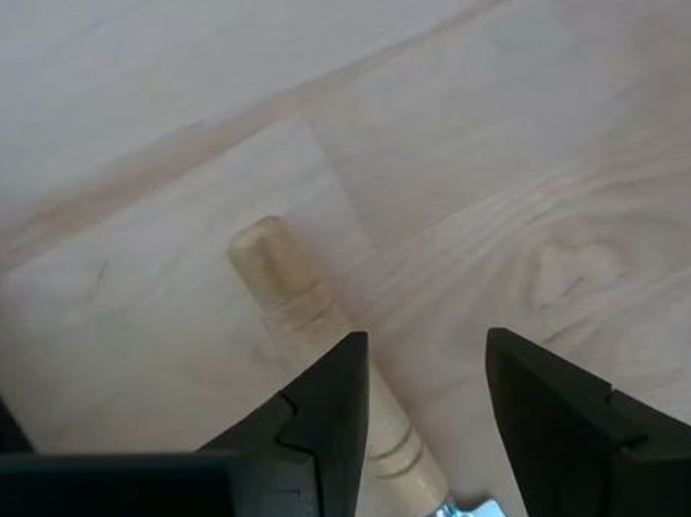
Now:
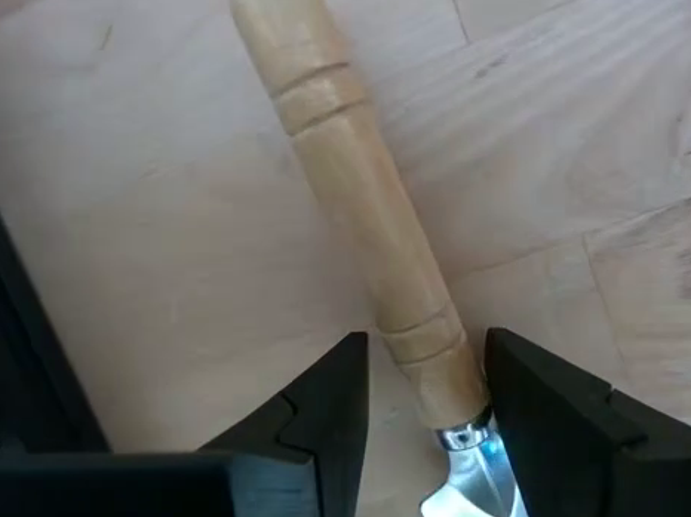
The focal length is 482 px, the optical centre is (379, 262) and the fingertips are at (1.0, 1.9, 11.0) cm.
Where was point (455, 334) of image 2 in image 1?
[418, 449]
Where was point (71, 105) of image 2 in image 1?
[72, 329]
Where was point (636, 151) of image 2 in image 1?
[507, 311]
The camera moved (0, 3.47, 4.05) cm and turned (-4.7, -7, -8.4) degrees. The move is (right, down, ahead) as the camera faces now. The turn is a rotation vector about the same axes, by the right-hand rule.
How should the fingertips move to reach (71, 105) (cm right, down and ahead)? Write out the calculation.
Match in image 1: (72, 329)
Lens distortion: small
Without the rotation = (72, 329) rotated by (4.7, 7, 8.4) degrees = (147, 248)
Shift in y = 248 - 105 = 143 px
Pixels from centre = 248 - 262 = -14 px
Depth = (focal length · move down - pixels from centre · move ahead) / shift = (482 · 3.47 - (-14) · 4.05) / 143 = (1672.54 - (-56.7)) / 143 = 1729.24 / 143 = 12.1 cm
Right of the camera = (x - centre x) · depth / focal length = (71 - 379) · 12.1 / 482 = -7.7 cm
Down from the camera = (y - centre y) · depth / focal length = (105 - 262) · 12.1 / 482 = -3.9 cm
Offset = (right, down, depth) - fingertips = (-7.7, -3.9, 12.1) - (1.0, 1.9, 11.0) = (-8.7, -5.8, 1.1) cm
Between the fingers? no
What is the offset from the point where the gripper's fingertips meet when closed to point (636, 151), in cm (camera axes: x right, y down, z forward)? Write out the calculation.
Match in image 1: (507, 311)
Lens distortion: small
Without the rotation = (507, 311) rotated by (4.7, 7, 8.4) degrees = (565, 296)
Shift in y = 296 - 151 = 145 px
Pixels from centre = 296 - 262 = 34 px
Depth = (focal length · move down - pixels from centre · move ahead) / shift = (482 · 3.47 - 34 · 4.05) / 145 = (1672.54 - 137.7) / 145 = 1534.84 / 145 = 10.6 cm
Right of the camera = (x - centre x) · depth / focal length = (636 - 379) · 10.6 / 482 = 5.7 cm
Down from the camera = (y - centre y) · depth / focal length = (151 - 262) · 10.6 / 482 = -2.4 cm
Offset = (right, down, depth) - fingertips = (5.7, -2.4, 10.6) - (1.0, 1.9, 11.0) = (4.7, -4.3, -0.4) cm
Between the fingers? no
